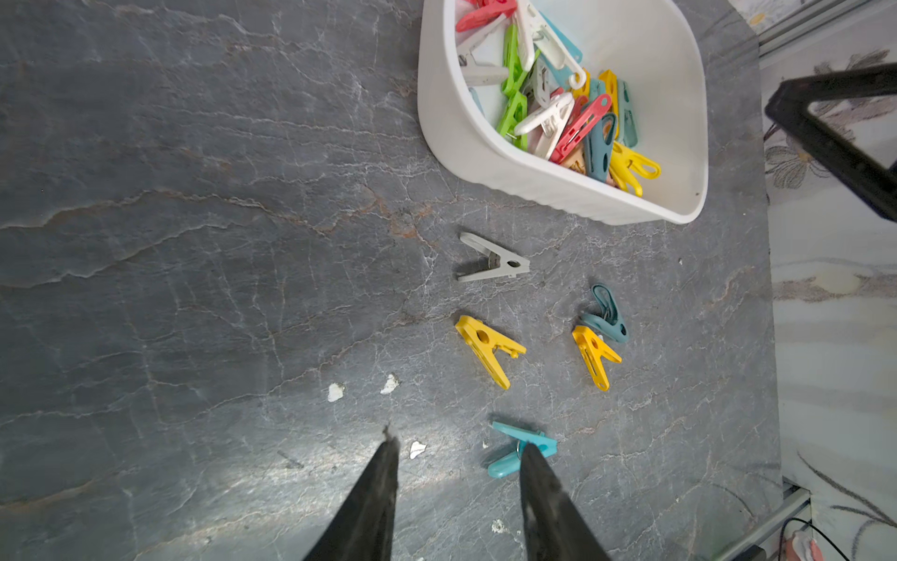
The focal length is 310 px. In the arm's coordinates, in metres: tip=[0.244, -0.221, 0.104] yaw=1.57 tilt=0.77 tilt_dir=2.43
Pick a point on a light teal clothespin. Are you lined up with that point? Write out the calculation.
Light teal clothespin: pixel (500, 472)
Going straight down, the gripper lands at: (455, 454)
Offset right in the image ≈ 0.085 m
Offset up in the image ≈ -0.059 m
Image right, in the arm's axes = (cos(yaw), sin(yaw)) = (cos(1.57), sin(1.57)) = (0.001, 1.000)
Image up, in the arm's axes = (-sin(yaw), cos(yaw)) = (-1.000, 0.001)
Move = offset right · image right + offset up · image up = 0.085 · (0.001, 1.000) + (-0.059) · (-1.000, 0.001) = (0.059, 0.085) m
Goal = tip + move = (0.244, -0.221) + (0.059, 0.085) = (0.303, -0.136) m
Length of the move = √(0.059² + 0.085²) = 0.103 m
Lined up (within 0.02 m)? 0.103 ≥ 0.02, so no
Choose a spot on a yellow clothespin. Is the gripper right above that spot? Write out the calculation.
Yellow clothespin: pixel (484, 340)
Going straight down, the gripper lands at: (455, 454)
Offset right in the image ≈ 0.072 m
Offset up in the image ≈ 0.021 m
Image right, in the arm's axes = (cos(yaw), sin(yaw)) = (cos(1.57), sin(1.57)) = (0.001, 1.000)
Image up, in the arm's axes = (-sin(yaw), cos(yaw)) = (-1.000, 0.001)
Move = offset right · image right + offset up · image up = 0.072 · (0.001, 1.000) + 0.021 · (-1.000, 0.001) = (-0.021, 0.072) m
Goal = tip + move = (0.244, -0.221) + (-0.021, 0.072) = (0.223, -0.149) m
Length of the move = √((-0.021)² + 0.072²) = 0.075 m
Lined up (within 0.02 m)? 0.075 ≥ 0.02, so no
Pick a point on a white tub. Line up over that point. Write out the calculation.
White tub: pixel (633, 38)
Going straight down, the gripper lands at: (455, 454)
Offset right in the image ≈ 0.204 m
Offset up in the image ≈ 0.251 m
Image right, in the arm's axes = (cos(yaw), sin(yaw)) = (cos(1.57), sin(1.57)) = (0.001, 1.000)
Image up, in the arm's axes = (-sin(yaw), cos(yaw)) = (-1.000, 0.001)
Move = offset right · image right + offset up · image up = 0.204 · (0.001, 1.000) + 0.251 · (-1.000, 0.001) = (-0.251, 0.204) m
Goal = tip + move = (0.244, -0.221) + (-0.251, 0.204) = (-0.007, -0.017) m
Length of the move = √((-0.251)² + 0.204²) = 0.323 m
Lined up before moving (within 0.02 m)? 0.323 ≥ 0.02, so no
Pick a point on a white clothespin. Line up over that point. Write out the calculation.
White clothespin: pixel (506, 263)
Going straight down, the gripper lands at: (455, 454)
Offset right in the image ≈ 0.088 m
Offset up in the image ≈ 0.068 m
Image right, in the arm's axes = (cos(yaw), sin(yaw)) = (cos(1.57), sin(1.57)) = (0.001, 1.000)
Image up, in the arm's axes = (-sin(yaw), cos(yaw)) = (-1.000, 0.001)
Move = offset right · image right + offset up · image up = 0.088 · (0.001, 1.000) + 0.068 · (-1.000, 0.001) = (-0.068, 0.088) m
Goal = tip + move = (0.244, -0.221) + (-0.068, 0.088) = (0.176, -0.133) m
Length of the move = √((-0.068)² + 0.088²) = 0.111 m
Lined up before moving (within 0.02 m)? 0.111 ≥ 0.02, so no
